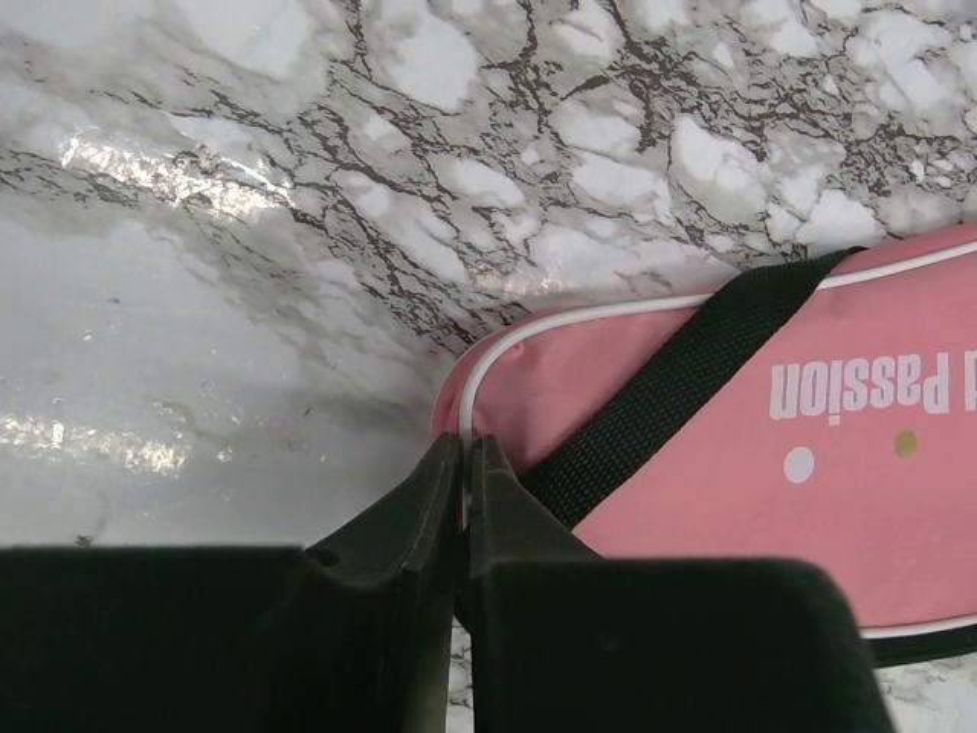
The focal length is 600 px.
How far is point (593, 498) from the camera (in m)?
0.15
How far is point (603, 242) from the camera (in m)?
0.17
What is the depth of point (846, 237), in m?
0.20
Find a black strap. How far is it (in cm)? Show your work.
Position in the image: (678, 381)
Endpoints: (668, 339), (717, 391)
Apparent size = sqrt((717 - 668)^2 + (391 - 339)^2) = 71 px
Physical size: about 1.9 cm
Distance from the camera = focal length * physical size / apparent size = 600 * 1.9 / 71 = 16.1 cm
